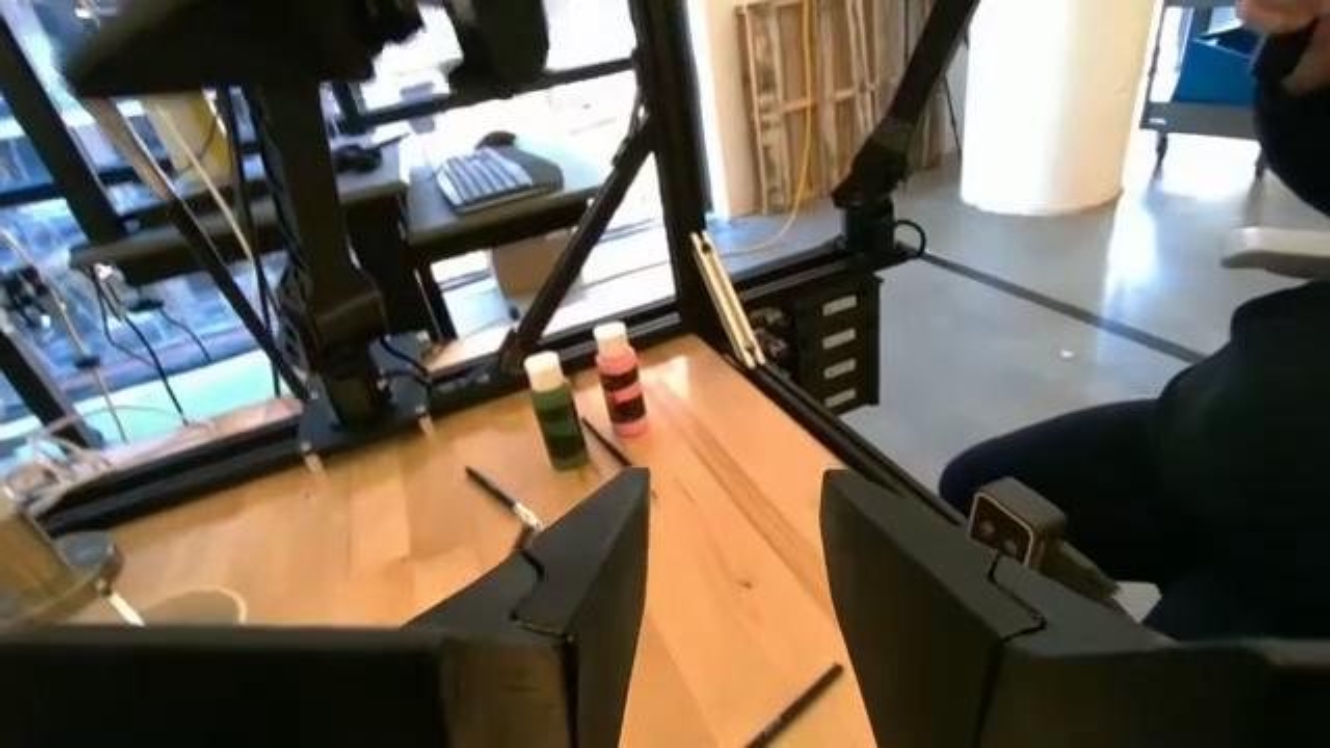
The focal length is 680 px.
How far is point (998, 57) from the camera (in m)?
3.102
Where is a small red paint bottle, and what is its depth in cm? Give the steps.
Position in the image: (616, 356)
Endpoints: (610, 322), (630, 435)
Apparent size = sqrt((630 - 610)^2 + (435 - 322)^2) = 115 px
Real size ≈ 10.4 cm
Distance = focal length * real size / apparent size = 680 * 10.4 / 115 = 61.5 cm
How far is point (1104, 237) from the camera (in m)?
2.956
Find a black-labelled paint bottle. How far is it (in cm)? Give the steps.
Position in the image: (551, 391)
Endpoints: (541, 354), (570, 467)
Apparent size = sqrt((570 - 541)^2 + (467 - 354)^2) = 117 px
Real size ≈ 10.1 cm
Distance = focal length * real size / apparent size = 680 * 10.1 / 117 = 58.7 cm
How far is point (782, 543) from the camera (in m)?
0.464
